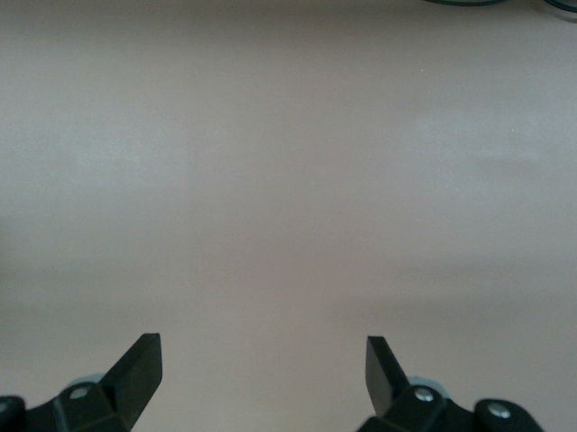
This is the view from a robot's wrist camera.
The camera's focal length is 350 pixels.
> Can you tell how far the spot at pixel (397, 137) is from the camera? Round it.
54 cm
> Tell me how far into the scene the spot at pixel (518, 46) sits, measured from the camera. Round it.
53 cm
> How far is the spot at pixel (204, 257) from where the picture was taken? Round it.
56 cm
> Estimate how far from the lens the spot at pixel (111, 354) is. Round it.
57 cm
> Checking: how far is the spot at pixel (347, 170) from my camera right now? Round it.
55 cm
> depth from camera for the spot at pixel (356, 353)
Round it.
57 cm
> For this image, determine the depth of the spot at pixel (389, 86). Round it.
54 cm
